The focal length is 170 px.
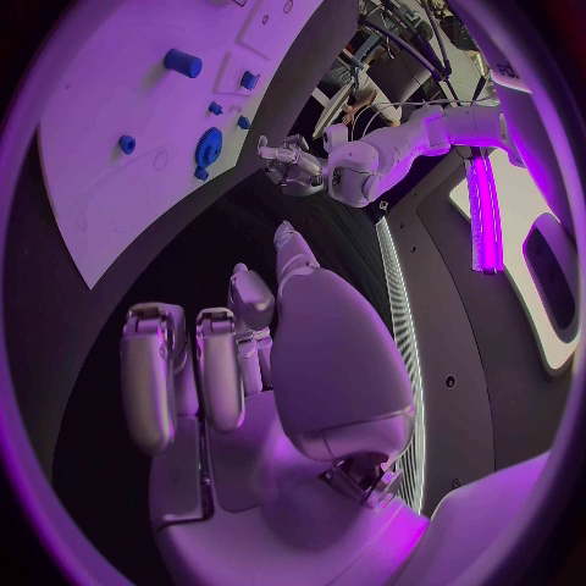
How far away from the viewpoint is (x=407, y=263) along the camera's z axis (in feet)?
5.55

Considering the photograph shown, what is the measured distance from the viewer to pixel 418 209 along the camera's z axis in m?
1.81

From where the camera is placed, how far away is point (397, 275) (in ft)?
5.79

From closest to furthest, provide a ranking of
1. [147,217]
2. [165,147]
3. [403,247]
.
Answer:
[165,147] → [147,217] → [403,247]

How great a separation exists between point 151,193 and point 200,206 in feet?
0.66

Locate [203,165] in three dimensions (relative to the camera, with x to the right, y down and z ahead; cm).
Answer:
(-14.9, -18.0, 23.4)

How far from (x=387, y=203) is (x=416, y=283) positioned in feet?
5.04

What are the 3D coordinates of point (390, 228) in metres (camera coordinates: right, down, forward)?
(1.610, -0.814, 2.238)

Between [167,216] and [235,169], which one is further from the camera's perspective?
[235,169]

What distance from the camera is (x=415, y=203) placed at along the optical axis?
1891 mm

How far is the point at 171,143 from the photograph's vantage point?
151mm

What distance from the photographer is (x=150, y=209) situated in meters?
0.19

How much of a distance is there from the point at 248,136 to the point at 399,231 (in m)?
2.44

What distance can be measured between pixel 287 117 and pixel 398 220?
7.916ft

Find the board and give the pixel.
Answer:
(111, 184)

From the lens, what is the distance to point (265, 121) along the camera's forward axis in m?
0.37

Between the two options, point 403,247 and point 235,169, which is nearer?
point 235,169

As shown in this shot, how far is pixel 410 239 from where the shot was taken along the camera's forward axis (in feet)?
5.78
